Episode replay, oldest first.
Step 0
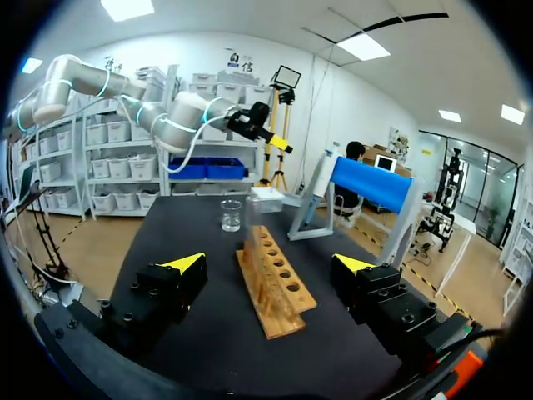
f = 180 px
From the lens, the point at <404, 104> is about 3.12 m away.
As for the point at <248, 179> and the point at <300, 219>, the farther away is the point at <248, 179>.
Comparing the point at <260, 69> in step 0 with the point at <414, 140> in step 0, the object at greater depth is the point at <414, 140> in step 0.
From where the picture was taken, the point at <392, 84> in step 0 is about 2.39 m away.
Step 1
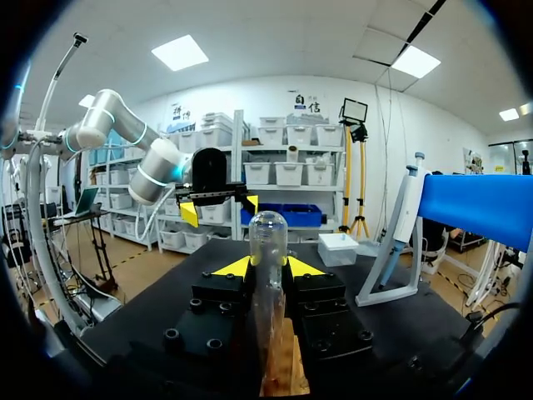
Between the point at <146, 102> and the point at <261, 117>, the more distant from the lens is the point at <146, 102>.
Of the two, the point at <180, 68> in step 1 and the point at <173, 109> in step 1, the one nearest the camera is the point at <180, 68> in step 1.
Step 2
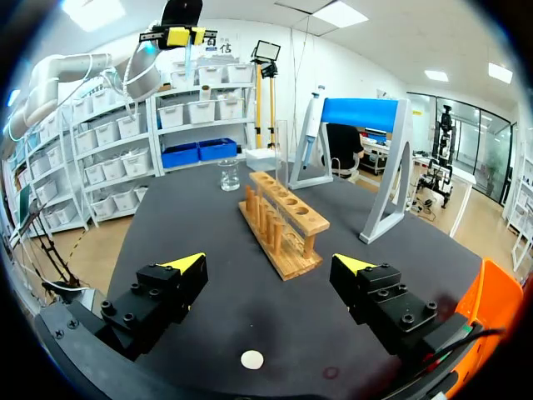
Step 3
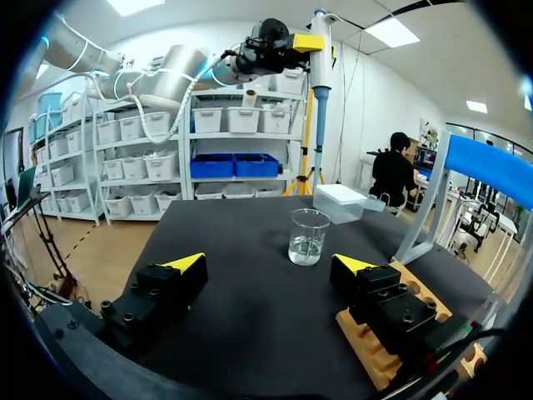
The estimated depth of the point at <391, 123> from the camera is 2.49 m.
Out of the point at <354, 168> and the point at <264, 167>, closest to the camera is the point at <264, 167>.
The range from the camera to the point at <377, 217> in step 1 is 2.19 m.
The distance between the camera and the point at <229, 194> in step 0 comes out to 2.19 m.
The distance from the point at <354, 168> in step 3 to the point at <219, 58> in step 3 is 2.74 m.
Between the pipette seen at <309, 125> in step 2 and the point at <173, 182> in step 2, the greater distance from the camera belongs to the point at <173, 182> in step 2.
